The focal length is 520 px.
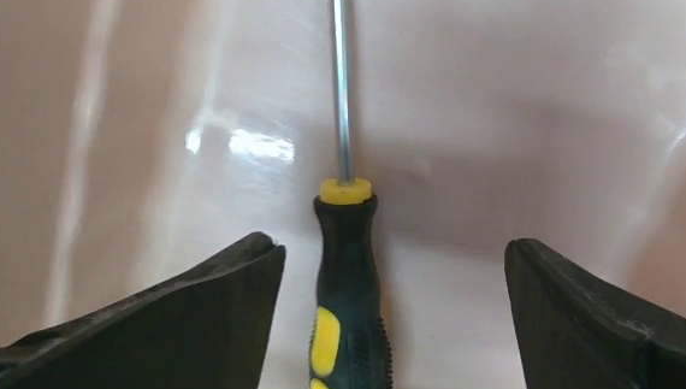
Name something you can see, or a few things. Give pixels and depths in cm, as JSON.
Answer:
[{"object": "screwdriver", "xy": [350, 342], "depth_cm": 16.6}, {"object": "salmon-pink bin", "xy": [642, 66], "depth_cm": 14.5}]

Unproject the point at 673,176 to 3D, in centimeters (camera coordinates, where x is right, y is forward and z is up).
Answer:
(10.7, 15.7, 0.6)

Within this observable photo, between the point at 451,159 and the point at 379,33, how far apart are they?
0.045 m

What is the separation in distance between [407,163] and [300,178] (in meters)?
0.034

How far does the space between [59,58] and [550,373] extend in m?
0.145

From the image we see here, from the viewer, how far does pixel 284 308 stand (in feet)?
0.620

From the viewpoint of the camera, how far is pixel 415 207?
170 millimetres

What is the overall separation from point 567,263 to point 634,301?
0.023 meters

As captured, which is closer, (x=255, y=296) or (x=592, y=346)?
(x=592, y=346)

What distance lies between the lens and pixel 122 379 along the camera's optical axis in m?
0.068

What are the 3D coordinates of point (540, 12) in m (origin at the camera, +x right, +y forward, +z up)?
(0.057, 0.142, 0.052)

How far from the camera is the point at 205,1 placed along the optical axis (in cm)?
14.9

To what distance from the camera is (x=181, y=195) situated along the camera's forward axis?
174 mm

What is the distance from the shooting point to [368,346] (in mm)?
168

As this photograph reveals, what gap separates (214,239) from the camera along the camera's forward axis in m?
0.180

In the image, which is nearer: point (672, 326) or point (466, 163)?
point (672, 326)

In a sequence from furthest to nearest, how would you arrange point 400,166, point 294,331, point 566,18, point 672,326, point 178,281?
point 294,331 > point 400,166 > point 566,18 > point 178,281 > point 672,326

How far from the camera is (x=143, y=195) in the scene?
171 millimetres
